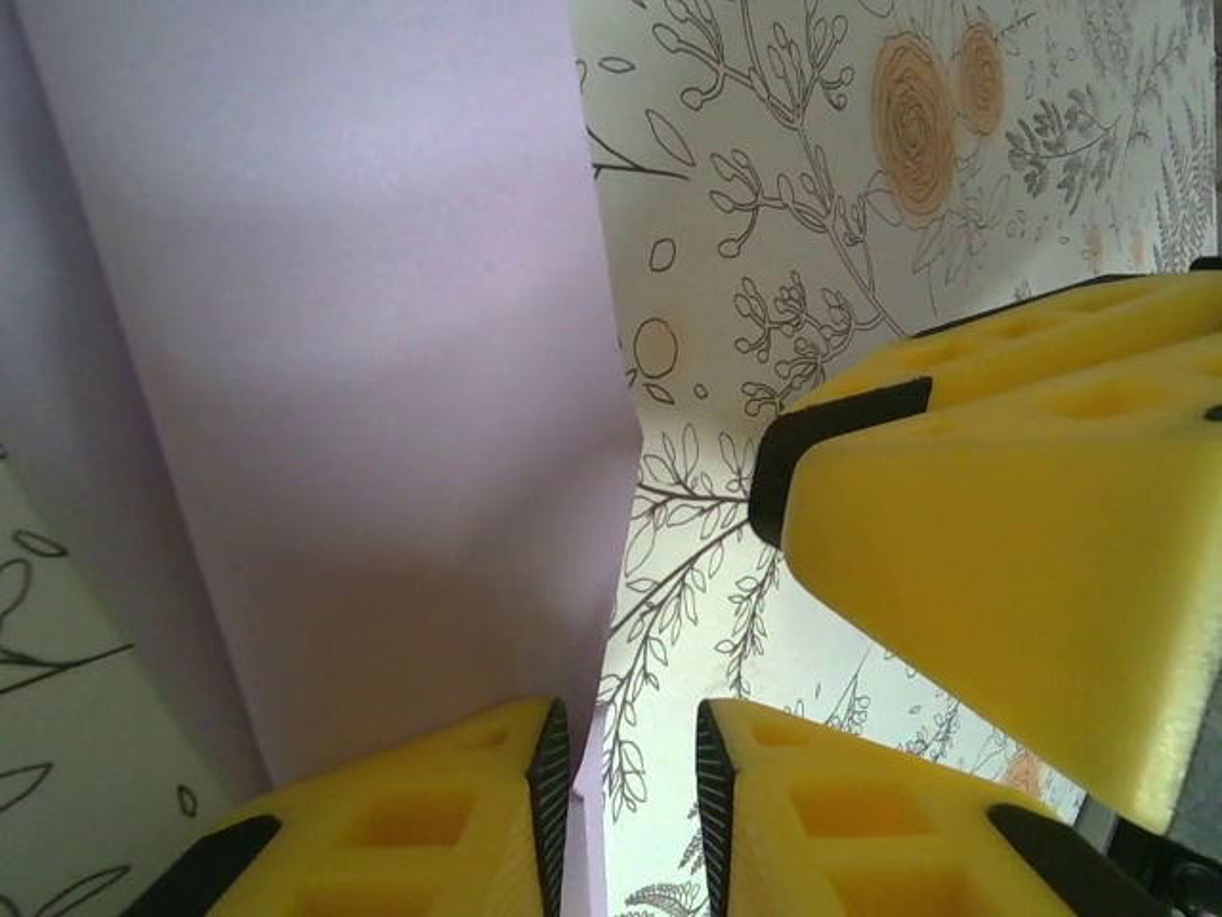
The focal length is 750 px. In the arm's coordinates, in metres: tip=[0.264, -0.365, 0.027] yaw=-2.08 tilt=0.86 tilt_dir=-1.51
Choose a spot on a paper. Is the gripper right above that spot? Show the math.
Paper: pixel (340, 205)
Where the gripper would land: (576, 710)
Gap right in the image: about -0.033 m
Gap up in the image: about 0.062 m
Image right, in the arm's axes = (cos(yaw), sin(yaw)) = (cos(-2.08), sin(-2.08)) = (-0.487, -0.873)
Image up, in the arm's axes = (-sin(yaw), cos(yaw)) = (0.873, -0.487)
Move = gap right * image right + gap up * image up = -0.033 * (-0.487, -0.873) + 0.062 * (0.873, -0.487) = (0.070, -0.001) m
Goal = tip + move = (0.264, -0.365) + (0.070, -0.001) = (0.334, -0.366) m
Length of the move = sqrt(0.070^2 + (-0.001)^2) = 0.070 m
Lined up (within 0.02 m)? 0.070 >= 0.02, so no
